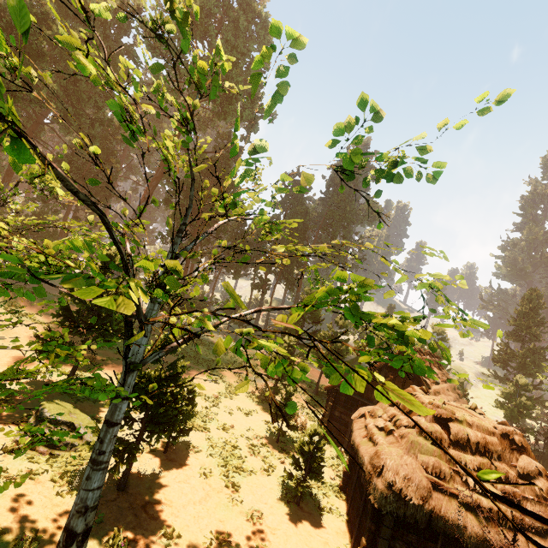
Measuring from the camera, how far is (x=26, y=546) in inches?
291

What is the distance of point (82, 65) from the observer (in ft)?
12.7

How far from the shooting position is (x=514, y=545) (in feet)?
24.0

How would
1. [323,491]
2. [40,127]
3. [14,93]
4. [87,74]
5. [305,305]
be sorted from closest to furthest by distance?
1. [87,74]
2. [305,305]
3. [323,491]
4. [14,93]
5. [40,127]

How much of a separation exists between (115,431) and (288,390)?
13.5 m

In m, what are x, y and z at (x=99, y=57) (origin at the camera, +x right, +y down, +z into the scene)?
(-19.65, -24.39, 30.91)

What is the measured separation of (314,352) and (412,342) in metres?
26.1

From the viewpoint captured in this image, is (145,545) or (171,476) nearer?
(145,545)

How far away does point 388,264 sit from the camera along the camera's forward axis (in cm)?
610

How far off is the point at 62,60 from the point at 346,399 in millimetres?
43192

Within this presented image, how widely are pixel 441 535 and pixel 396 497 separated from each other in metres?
1.89

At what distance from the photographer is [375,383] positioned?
747 inches

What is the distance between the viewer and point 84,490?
5.72m

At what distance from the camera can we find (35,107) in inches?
1319

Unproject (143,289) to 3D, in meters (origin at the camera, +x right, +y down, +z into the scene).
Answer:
(-2.04, 0.25, 4.29)

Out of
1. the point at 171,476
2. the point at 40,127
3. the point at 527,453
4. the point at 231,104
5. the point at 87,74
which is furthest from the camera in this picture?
the point at 40,127

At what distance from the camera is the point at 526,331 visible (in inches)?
1732

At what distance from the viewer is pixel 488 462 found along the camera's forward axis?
9547mm

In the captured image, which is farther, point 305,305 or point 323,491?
point 323,491

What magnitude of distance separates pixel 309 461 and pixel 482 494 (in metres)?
6.61

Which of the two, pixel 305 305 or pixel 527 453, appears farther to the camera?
pixel 527 453

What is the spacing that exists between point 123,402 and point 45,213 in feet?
142

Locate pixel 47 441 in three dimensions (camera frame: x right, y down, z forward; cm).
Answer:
(-920, 680, 1113)
